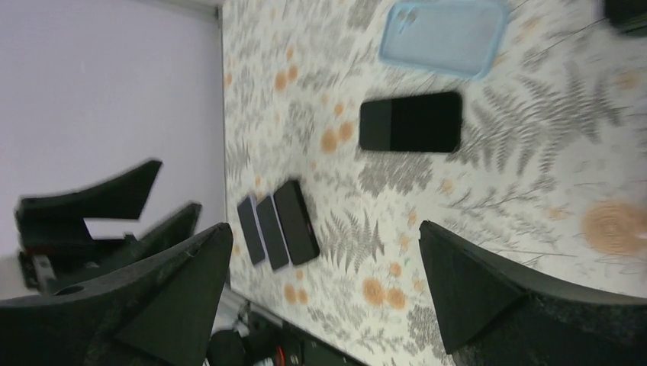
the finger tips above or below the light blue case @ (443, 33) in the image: below
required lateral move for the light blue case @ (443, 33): right
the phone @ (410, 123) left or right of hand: right
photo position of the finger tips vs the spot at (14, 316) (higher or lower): higher
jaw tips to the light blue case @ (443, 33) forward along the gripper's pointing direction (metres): 0.29
